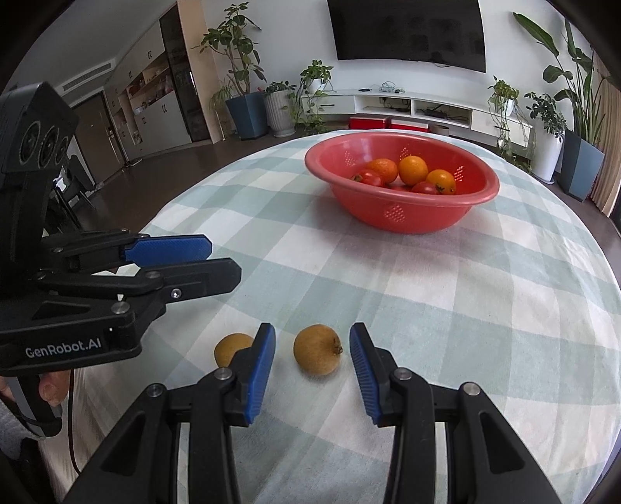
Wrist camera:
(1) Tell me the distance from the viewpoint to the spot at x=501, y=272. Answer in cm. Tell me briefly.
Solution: The camera depth at the spot at x=501, y=272 is 15.6 centimetres.
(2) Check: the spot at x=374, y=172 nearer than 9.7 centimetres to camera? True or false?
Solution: False
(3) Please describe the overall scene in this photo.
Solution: A table covered with a checked cloth stands in a living room, with a red basket of fruit on it and two brown, round items closer to the camera. Black gripper arms with blue tips reach in from the left and the bottom of the view. In the background are a wall-mounted television, a low white cabinet and several potted plants.
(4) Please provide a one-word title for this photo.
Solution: Grasping
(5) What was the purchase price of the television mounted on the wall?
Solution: The photo does not show the price of the television, so it cannot be determined.
